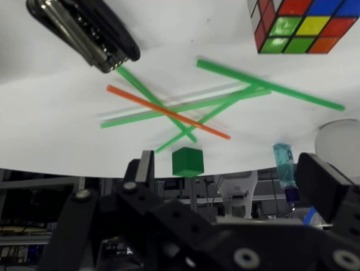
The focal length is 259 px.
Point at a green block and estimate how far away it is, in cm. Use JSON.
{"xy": [187, 161], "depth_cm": 52.2}
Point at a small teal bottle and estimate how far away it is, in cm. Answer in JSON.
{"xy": [284, 164], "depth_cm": 51.3}
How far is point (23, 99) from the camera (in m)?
0.345
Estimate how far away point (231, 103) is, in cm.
35.4
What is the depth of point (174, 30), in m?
0.239
